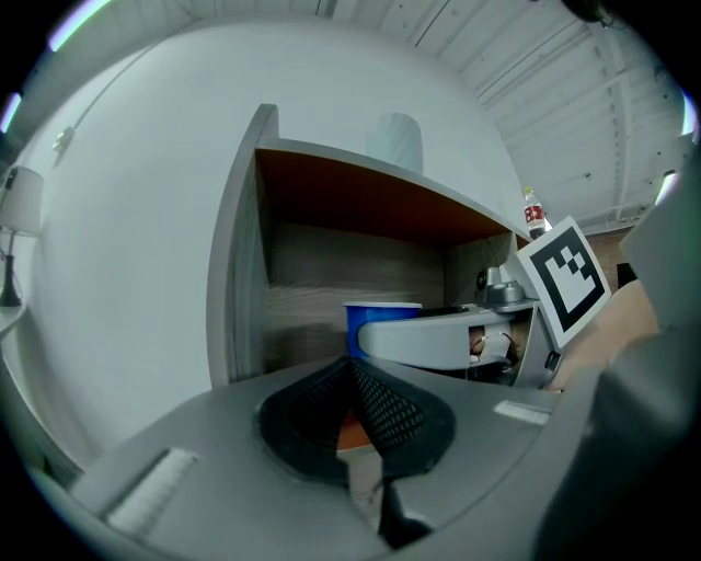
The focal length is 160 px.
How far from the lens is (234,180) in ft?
0.251

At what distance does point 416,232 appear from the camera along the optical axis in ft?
0.736

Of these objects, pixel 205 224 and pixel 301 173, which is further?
pixel 205 224

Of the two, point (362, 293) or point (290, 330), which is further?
point (362, 293)

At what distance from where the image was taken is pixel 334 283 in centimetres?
22.5

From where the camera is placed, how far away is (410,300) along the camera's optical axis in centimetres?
26.5

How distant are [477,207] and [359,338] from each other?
0.173 m

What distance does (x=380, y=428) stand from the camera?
0.227 ft

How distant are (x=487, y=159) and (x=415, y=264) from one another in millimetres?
598

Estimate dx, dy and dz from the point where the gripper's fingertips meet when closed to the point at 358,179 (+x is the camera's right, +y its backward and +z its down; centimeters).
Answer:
(-0.2, -0.7, -13.0)

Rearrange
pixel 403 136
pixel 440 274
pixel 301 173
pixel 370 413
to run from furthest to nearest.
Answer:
pixel 440 274, pixel 403 136, pixel 301 173, pixel 370 413

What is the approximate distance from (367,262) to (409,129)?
184 millimetres

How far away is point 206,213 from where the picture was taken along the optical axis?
0.597ft

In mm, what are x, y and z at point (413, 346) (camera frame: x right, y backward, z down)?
(38, -92, 42)

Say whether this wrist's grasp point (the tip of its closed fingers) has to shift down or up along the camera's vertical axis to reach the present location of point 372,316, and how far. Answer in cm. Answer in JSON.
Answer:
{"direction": "up", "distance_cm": 2.5}

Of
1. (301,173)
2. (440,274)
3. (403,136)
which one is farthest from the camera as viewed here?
(440,274)

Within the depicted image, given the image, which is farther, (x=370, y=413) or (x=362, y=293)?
(x=362, y=293)

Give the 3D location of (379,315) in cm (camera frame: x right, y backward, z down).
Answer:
(2.1, -11.8, 2.7)

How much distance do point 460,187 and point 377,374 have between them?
459mm

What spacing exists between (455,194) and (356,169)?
0.096 metres

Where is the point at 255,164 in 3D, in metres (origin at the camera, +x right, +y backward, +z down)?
(-0.064, -0.090, -0.076)

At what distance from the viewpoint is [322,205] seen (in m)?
0.162

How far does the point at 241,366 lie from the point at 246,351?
1.7 centimetres

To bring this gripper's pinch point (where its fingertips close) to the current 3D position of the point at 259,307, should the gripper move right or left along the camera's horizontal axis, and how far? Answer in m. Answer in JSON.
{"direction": "left", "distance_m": 0.099}

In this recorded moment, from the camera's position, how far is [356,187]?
0.424 ft

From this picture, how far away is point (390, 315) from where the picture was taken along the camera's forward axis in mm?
119

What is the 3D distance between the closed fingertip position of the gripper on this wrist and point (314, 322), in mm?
118
